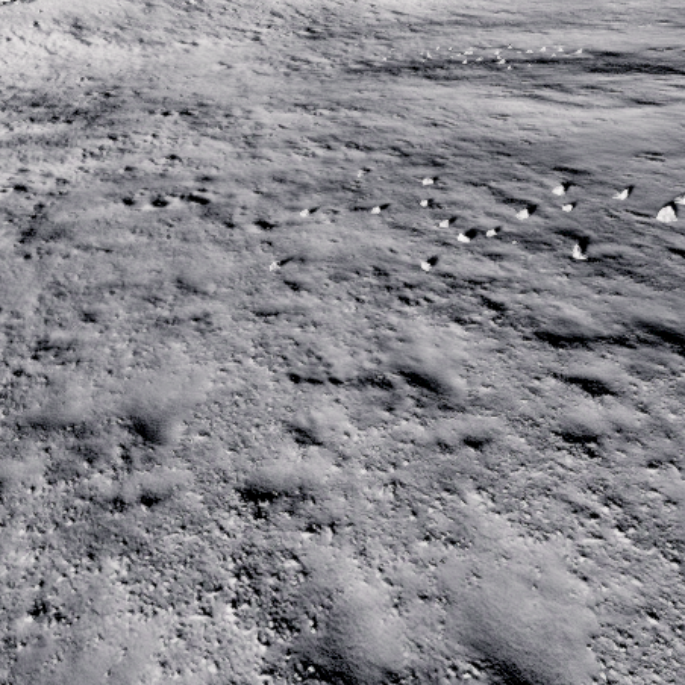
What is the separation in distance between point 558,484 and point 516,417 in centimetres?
115

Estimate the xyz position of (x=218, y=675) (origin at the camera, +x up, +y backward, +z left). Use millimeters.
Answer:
(-3043, -4402, 1105)

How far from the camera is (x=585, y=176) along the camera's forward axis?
1300 centimetres

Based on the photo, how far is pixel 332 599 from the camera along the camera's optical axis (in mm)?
4787

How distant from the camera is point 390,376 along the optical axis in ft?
24.3

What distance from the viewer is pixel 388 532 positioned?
5.28 m

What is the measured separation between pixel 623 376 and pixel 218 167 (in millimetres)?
14378

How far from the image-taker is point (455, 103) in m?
20.9

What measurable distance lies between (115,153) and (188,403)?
15.4 meters

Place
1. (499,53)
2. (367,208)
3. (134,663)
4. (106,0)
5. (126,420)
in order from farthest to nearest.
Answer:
(106,0)
(499,53)
(367,208)
(126,420)
(134,663)

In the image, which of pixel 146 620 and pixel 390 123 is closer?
pixel 146 620

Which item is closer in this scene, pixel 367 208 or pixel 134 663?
pixel 134 663

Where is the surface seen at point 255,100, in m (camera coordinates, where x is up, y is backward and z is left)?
(11.68, -24.62, 4.08)

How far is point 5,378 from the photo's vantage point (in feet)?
28.6

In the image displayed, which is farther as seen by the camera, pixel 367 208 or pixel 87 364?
pixel 367 208

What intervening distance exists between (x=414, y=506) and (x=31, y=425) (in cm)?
590

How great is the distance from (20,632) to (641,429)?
7.34 meters

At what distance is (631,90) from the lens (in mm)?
20133

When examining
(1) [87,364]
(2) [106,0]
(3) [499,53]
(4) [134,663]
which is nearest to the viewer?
(4) [134,663]

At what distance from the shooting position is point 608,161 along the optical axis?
1374 centimetres

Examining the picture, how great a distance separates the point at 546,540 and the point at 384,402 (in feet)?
9.37

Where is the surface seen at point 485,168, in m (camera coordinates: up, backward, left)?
(5.09, -14.24, -4.29)

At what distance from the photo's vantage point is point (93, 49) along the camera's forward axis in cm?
3901
